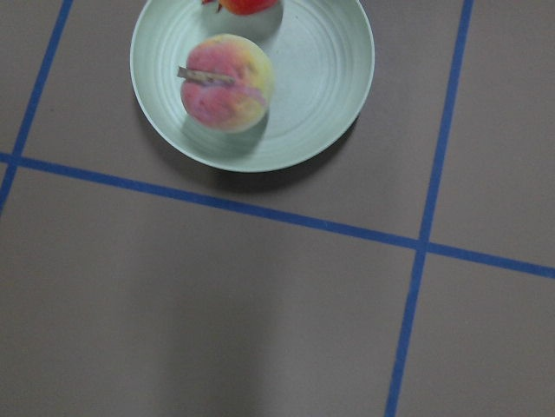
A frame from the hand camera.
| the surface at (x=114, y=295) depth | 15 in. |
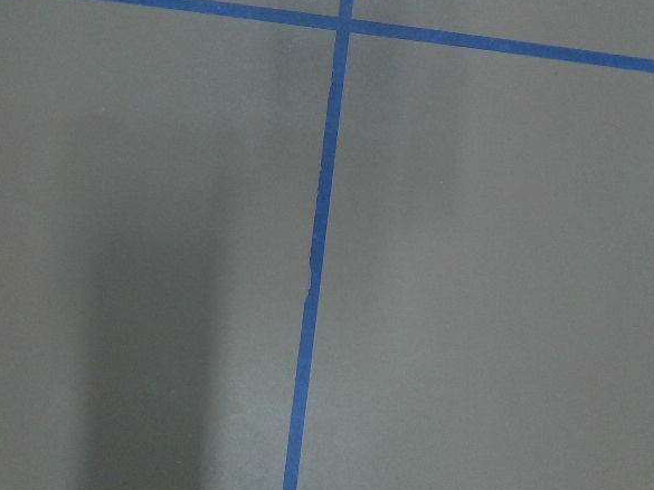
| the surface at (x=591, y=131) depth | 16 in. |
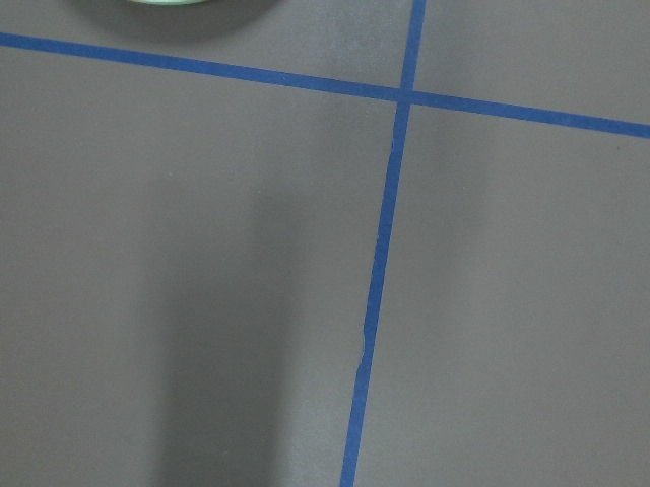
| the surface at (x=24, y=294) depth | 14 in. |
